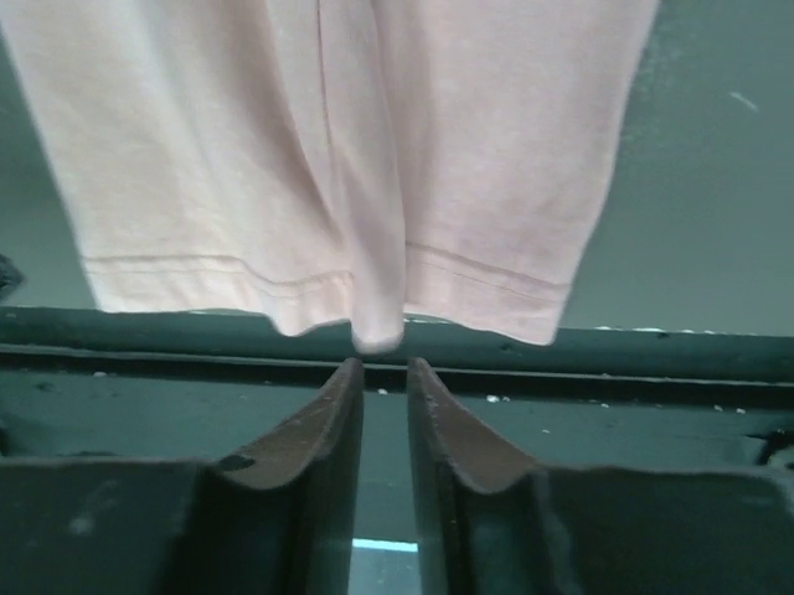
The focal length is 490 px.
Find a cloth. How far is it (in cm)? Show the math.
Location: (307, 164)
Opposite edges: (55, 175), (611, 175)
Size in the image = 611 − 55 = 556 px
Physical size ≈ 20.8 cm
Depth = focal length × physical size ÷ size in the image = 490 × 20.8 ÷ 556 = 18.3 cm
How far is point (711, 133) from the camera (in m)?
0.163
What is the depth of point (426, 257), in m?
0.190
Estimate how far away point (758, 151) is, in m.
0.164
